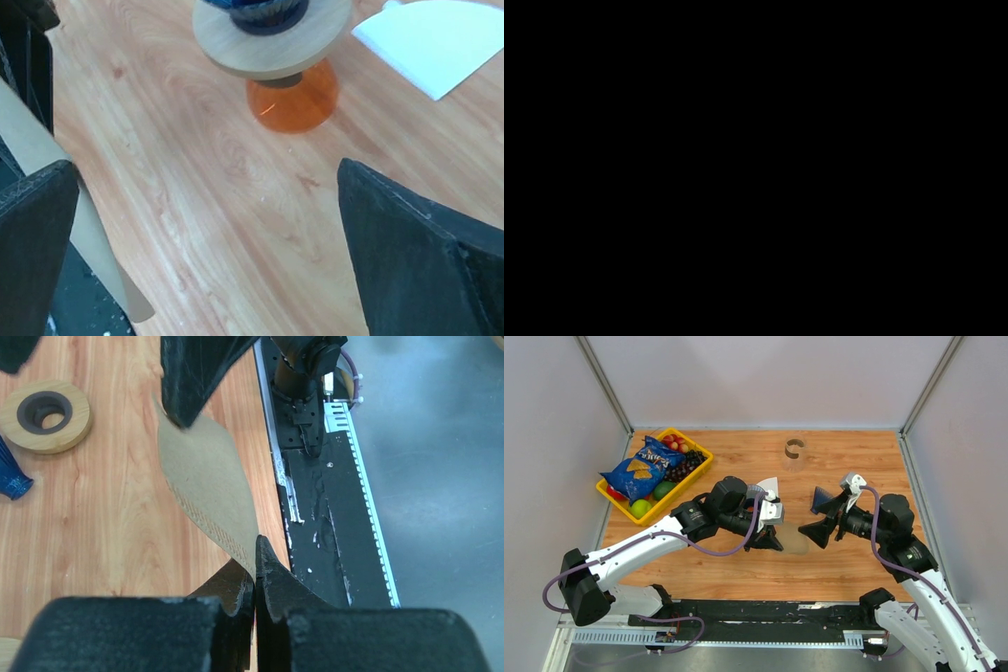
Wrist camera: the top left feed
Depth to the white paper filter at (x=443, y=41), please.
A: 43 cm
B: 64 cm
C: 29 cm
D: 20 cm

A

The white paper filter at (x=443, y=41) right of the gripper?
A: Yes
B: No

A

